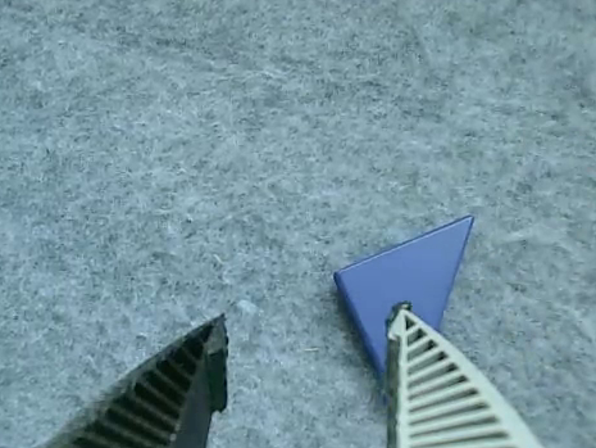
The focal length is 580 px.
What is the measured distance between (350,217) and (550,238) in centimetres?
6.2

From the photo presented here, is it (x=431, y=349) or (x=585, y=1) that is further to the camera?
(x=585, y=1)

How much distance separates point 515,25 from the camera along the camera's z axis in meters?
0.22

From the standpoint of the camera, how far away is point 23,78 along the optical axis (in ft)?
0.71

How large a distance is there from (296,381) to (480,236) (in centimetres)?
7.4

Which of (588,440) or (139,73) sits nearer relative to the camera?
(588,440)

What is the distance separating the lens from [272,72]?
0.703 ft

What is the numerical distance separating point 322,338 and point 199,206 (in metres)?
0.06

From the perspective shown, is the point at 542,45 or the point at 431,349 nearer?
the point at 431,349

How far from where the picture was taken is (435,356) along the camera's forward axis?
4.09 inches

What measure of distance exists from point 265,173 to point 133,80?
0.211 ft

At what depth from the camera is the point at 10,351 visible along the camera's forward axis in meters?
0.18

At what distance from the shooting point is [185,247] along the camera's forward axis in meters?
0.19

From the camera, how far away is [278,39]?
0.720ft

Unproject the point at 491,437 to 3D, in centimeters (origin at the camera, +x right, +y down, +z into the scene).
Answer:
(2.8, 3.1, 8.4)

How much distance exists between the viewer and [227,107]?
0.21 metres

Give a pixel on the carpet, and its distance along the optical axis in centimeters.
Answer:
[41,134], 20.8 centimeters

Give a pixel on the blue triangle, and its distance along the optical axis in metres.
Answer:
[405,276], 0.175 metres

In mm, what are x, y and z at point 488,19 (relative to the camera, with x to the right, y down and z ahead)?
(69, -73, 219)
